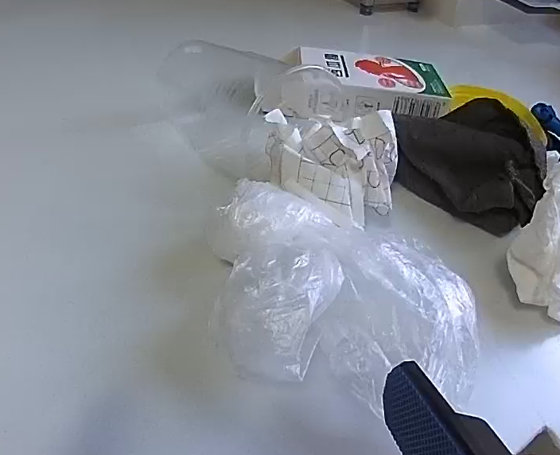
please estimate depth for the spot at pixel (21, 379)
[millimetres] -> It's about 160 mm away.
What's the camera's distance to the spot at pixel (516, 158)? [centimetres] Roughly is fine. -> That's 24 cm.
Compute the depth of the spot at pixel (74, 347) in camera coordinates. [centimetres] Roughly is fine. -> Roughly 17 cm.
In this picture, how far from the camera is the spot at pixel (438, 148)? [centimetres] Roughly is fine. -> 25 cm.
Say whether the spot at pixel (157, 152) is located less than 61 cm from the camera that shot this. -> Yes
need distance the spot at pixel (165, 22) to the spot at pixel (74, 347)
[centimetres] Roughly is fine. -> Just about 32 cm.
